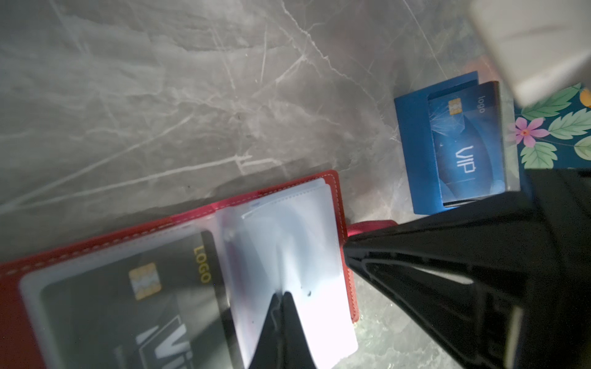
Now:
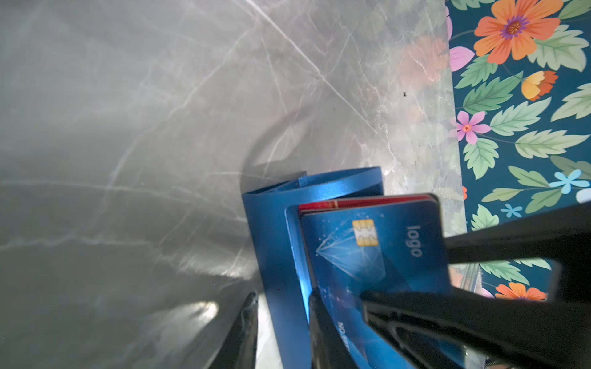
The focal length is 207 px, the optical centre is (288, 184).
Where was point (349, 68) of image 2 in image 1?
[448, 55]
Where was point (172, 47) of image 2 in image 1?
[391, 26]
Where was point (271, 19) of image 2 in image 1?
[419, 21]
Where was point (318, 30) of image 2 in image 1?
[435, 30]
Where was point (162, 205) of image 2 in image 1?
[384, 89]
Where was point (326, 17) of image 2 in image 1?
[439, 24]
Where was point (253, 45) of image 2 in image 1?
[412, 31]
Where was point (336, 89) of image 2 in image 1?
[442, 64]
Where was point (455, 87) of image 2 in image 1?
hidden
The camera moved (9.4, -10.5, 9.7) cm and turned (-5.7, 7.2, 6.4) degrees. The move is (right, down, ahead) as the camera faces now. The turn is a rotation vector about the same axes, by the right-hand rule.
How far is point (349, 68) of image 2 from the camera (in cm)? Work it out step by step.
In image 1: (448, 55)
Lens distortion: small, but non-square pixels can throw off triangulation
Estimated depth ~ 14.6 cm
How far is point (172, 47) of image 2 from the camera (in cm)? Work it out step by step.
In image 1: (391, 26)
Lens distortion: small, but non-square pixels can throw off triangulation
Estimated depth ~ 7.7 cm
